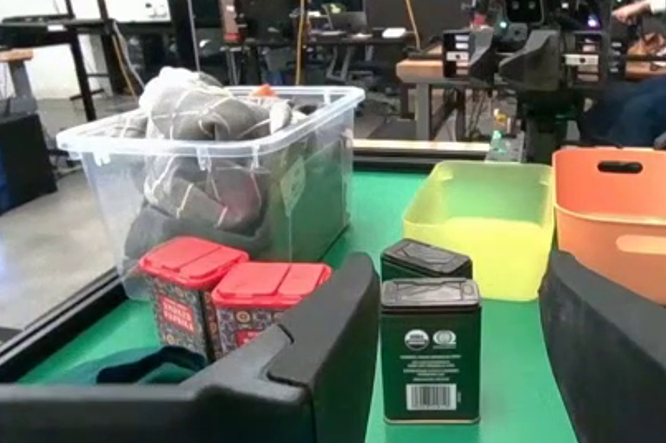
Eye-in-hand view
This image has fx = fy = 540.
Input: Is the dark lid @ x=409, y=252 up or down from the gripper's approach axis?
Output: down
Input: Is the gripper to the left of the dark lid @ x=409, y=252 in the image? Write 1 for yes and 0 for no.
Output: 0
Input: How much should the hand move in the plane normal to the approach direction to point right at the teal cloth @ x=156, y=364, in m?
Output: left by 0.159m, down by 0.149m
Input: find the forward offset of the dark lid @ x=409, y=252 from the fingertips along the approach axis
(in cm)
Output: 22.2cm
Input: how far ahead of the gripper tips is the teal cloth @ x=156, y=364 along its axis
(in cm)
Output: 16.3cm
